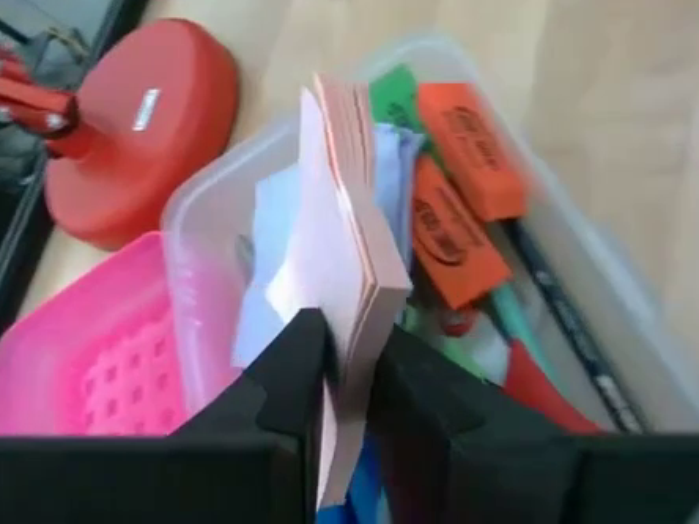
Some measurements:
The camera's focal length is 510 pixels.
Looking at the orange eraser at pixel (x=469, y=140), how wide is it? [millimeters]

~20mm

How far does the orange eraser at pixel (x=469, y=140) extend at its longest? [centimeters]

~4.7cm

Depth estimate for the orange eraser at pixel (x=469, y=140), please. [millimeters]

~156mm

